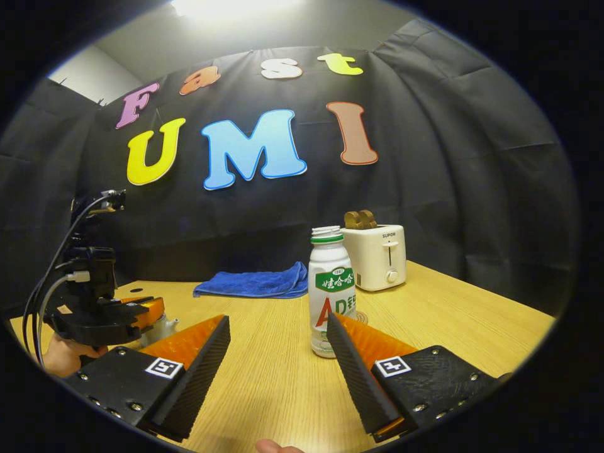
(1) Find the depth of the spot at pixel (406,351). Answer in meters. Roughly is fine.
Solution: 0.08 meters
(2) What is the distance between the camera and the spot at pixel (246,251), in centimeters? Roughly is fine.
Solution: 58 centimeters
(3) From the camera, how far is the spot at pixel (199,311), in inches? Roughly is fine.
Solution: 13 inches
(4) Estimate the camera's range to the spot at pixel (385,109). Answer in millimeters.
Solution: 624 millimeters
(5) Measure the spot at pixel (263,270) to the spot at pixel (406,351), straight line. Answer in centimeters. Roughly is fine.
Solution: 55 centimeters
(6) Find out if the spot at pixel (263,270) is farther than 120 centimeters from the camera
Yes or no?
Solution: no
